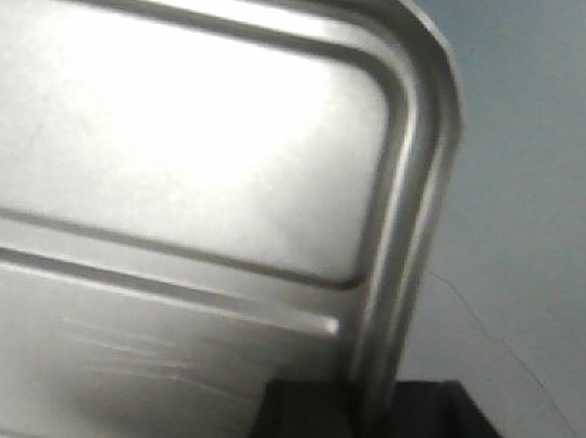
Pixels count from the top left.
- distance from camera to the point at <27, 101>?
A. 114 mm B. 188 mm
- A. 114 mm
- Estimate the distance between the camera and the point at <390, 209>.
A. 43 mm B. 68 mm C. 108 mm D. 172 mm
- C. 108 mm
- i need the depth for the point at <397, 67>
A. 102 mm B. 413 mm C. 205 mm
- A. 102 mm
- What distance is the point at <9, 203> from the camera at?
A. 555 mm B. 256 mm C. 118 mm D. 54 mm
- C. 118 mm
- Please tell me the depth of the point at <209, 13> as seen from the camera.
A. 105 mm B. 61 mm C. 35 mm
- A. 105 mm
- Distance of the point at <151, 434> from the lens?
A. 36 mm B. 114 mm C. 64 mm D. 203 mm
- B. 114 mm
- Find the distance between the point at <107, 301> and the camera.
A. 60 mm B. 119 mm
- B. 119 mm
